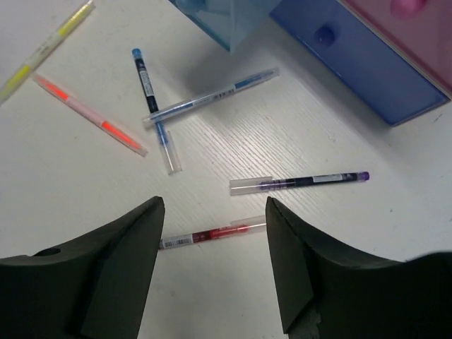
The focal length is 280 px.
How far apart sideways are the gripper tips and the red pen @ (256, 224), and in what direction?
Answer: Right: 0.036 m
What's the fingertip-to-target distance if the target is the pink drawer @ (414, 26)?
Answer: 0.190 m
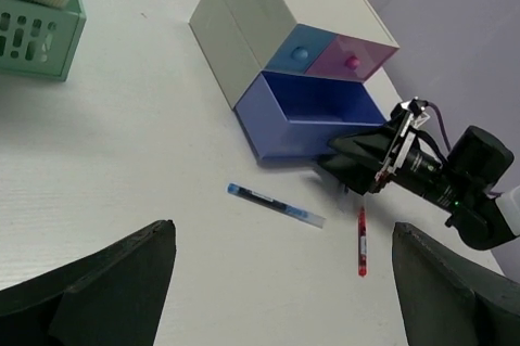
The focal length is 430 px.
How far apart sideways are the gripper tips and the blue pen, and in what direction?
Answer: Left: 0.058 m
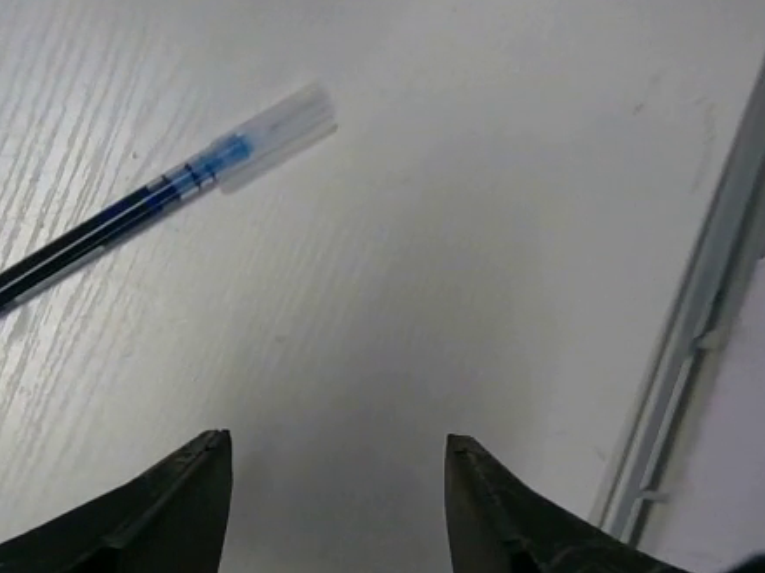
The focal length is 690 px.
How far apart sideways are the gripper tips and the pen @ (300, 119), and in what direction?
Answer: Left: 0.015 m
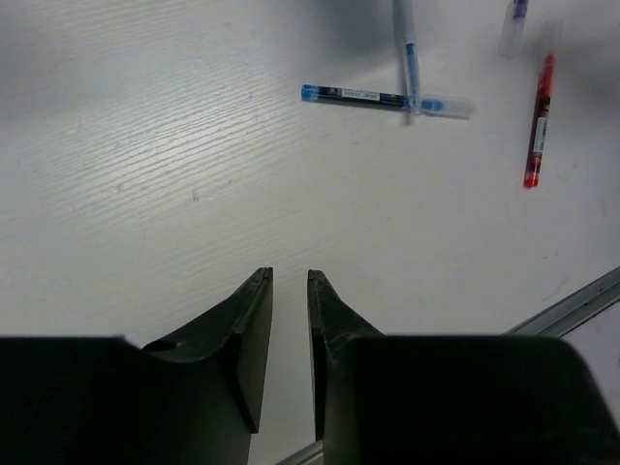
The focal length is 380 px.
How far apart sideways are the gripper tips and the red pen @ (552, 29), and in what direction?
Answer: Right: 0.221 m
